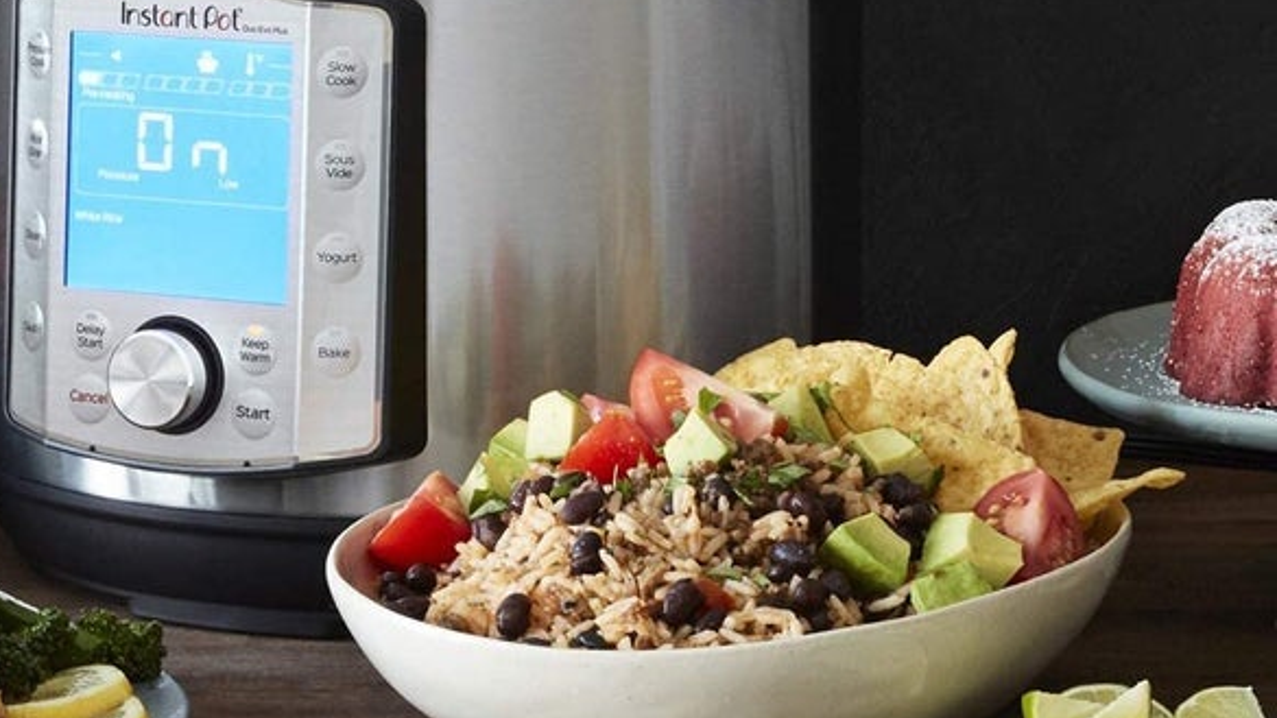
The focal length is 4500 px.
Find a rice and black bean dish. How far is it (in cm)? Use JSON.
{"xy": [669, 553], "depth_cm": 119.7}
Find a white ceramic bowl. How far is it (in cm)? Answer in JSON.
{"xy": [732, 681], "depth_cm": 116.6}
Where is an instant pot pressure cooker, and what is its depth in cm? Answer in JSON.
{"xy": [391, 29], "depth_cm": 129.4}
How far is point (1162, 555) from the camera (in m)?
1.403
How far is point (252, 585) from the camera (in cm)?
132.7
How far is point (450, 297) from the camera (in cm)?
130.8
